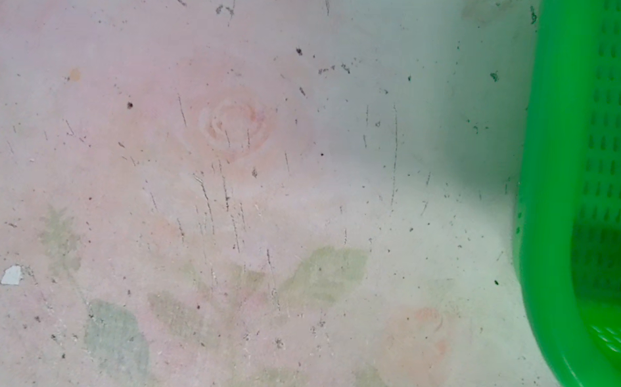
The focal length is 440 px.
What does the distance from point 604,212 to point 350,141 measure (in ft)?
0.468

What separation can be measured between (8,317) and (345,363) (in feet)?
0.604

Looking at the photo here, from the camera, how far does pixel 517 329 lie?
0.233m

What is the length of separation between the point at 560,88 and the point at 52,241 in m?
0.249

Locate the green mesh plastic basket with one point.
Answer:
(537, 134)

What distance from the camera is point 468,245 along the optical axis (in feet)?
0.784

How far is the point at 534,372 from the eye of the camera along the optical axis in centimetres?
23.0

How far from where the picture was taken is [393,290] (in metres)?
0.237

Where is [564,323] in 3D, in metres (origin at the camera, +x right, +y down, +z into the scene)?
(0.088, 0.042, 0.146)

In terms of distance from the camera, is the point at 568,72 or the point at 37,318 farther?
the point at 37,318

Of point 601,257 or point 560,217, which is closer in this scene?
point 560,217

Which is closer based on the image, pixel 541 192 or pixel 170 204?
pixel 541 192

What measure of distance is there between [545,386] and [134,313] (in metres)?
0.228

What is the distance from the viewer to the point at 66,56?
25.7cm

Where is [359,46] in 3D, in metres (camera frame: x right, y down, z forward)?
(0.028, -0.073, 0.254)

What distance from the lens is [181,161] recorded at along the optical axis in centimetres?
24.8

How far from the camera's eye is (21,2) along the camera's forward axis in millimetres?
261

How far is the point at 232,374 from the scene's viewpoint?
23.3cm
